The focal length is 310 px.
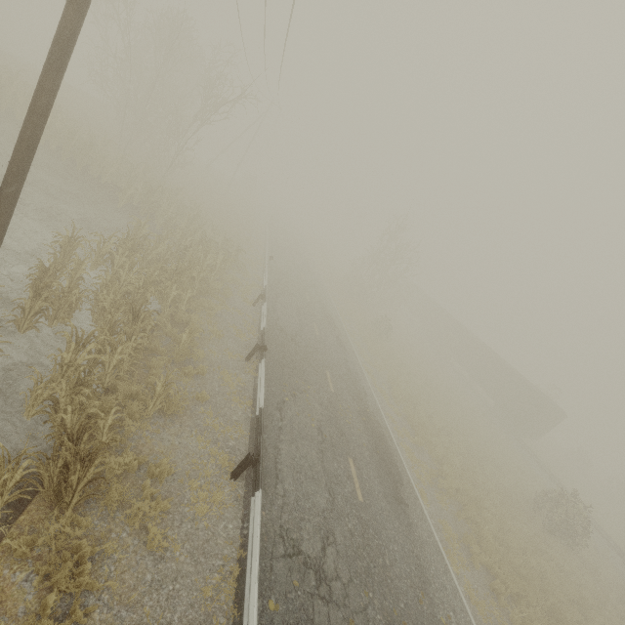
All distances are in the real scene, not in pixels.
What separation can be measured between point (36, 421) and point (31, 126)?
5370 millimetres

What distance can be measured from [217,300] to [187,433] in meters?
7.70

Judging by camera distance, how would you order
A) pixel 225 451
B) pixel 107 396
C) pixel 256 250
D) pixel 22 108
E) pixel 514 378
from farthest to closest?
pixel 514 378 > pixel 256 250 > pixel 22 108 > pixel 225 451 > pixel 107 396

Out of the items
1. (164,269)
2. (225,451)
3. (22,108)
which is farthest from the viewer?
(22,108)

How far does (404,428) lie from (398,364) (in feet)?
32.6

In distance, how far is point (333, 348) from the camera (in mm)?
18594

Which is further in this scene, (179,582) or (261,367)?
(261,367)

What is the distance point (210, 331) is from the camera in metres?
12.1

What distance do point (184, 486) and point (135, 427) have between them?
1666 mm

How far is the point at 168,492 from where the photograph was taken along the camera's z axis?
6395 millimetres

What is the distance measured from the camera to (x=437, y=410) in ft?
73.4

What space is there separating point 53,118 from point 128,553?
20.1 meters

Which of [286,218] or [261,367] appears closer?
[261,367]

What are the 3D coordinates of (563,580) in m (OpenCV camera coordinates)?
(11.15, 11.88, 13.85)

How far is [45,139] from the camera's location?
1612 cm

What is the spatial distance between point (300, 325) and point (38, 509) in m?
13.7

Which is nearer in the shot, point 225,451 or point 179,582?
point 179,582

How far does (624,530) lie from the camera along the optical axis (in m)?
30.8

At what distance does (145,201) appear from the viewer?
55.2ft

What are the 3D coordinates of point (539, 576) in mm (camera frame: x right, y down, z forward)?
(9758, 11352, 13430)

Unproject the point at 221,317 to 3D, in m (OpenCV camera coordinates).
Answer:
(-3.93, 0.23, 13.44)
